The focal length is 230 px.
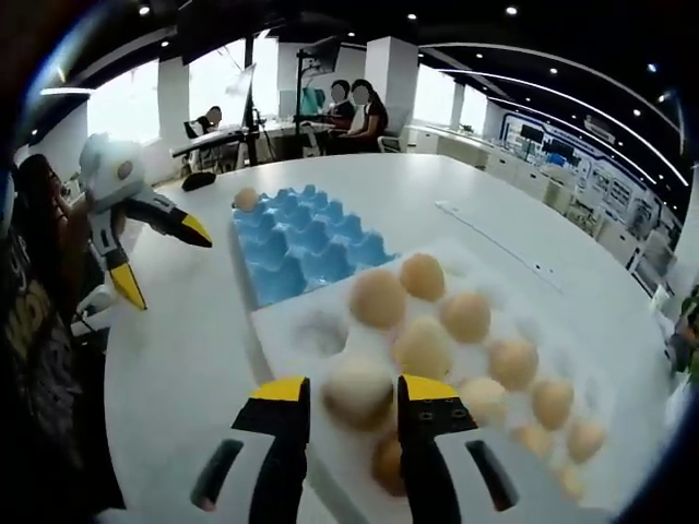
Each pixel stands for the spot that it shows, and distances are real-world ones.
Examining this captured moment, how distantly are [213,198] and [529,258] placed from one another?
61.2 centimetres

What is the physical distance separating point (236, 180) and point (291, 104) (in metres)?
4.105

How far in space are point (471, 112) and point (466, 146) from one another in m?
3.838

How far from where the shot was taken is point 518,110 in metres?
4.312

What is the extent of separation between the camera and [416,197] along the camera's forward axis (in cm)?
44.8

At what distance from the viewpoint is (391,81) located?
9.948 ft

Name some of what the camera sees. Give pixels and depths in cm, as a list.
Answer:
- blue moulded egg tray (300, 253): 20.9 cm
- shallow white plastic tray (286, 328): 15.1 cm
- pale beige egg (358, 390): 10.7 cm

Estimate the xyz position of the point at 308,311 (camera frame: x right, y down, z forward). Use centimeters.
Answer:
(-3.2, 3.0, 16.2)

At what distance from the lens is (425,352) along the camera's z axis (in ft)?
0.412

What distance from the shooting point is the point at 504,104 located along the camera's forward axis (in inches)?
177.63

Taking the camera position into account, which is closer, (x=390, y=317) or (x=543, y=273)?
(x=390, y=317)

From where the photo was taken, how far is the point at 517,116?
4.425 metres

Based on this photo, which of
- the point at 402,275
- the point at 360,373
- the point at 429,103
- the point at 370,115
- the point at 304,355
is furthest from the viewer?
the point at 429,103

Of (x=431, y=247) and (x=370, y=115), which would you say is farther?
(x=370, y=115)

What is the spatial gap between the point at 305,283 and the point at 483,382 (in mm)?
155

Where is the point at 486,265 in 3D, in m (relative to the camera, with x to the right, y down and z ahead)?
(0.146, -0.004, 0.225)

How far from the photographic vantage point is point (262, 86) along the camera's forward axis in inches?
117.88

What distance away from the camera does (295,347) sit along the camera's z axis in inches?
5.52
